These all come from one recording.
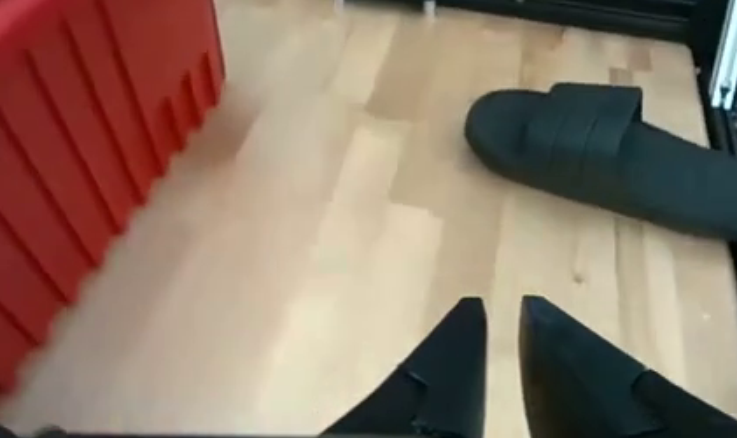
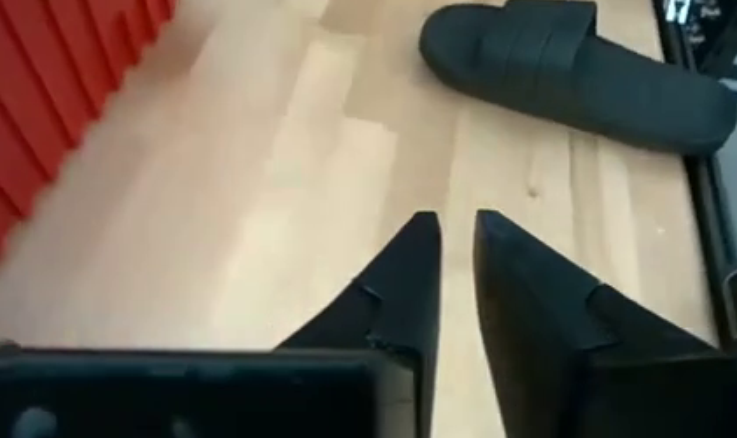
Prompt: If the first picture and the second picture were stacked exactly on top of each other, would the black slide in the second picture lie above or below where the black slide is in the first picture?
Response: Above

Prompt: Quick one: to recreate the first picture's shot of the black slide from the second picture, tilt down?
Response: No

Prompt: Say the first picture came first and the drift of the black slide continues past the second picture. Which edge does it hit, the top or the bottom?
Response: The top

